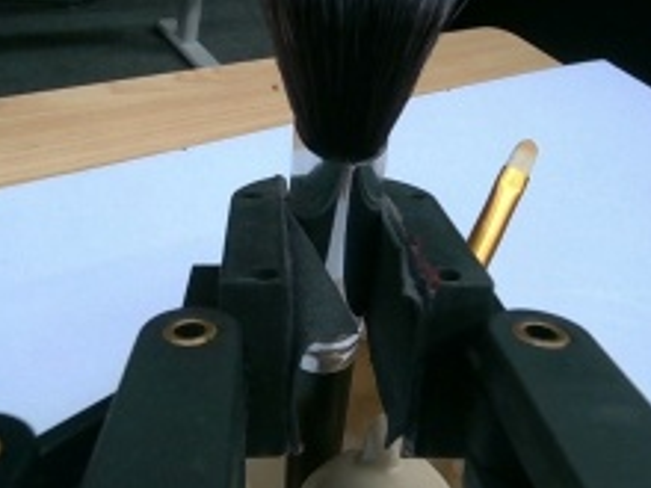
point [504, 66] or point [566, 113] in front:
point [566, 113]
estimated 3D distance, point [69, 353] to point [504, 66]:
43 cm
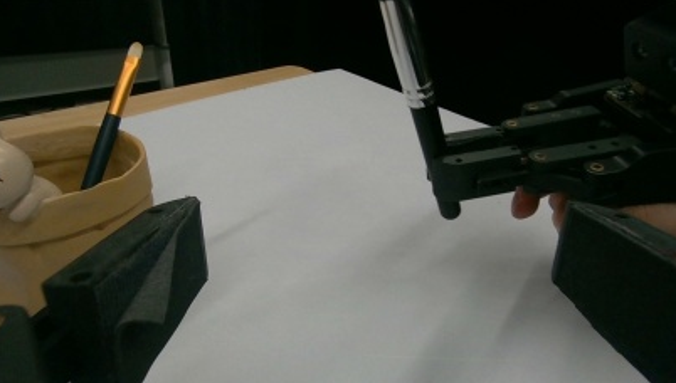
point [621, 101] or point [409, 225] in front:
point [621, 101]
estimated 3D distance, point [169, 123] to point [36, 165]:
20 cm
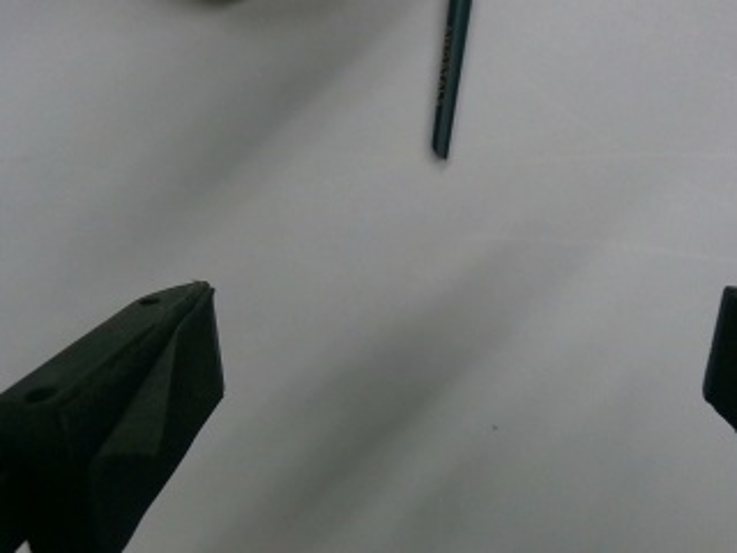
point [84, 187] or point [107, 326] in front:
point [107, 326]
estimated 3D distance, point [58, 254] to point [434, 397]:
11 cm
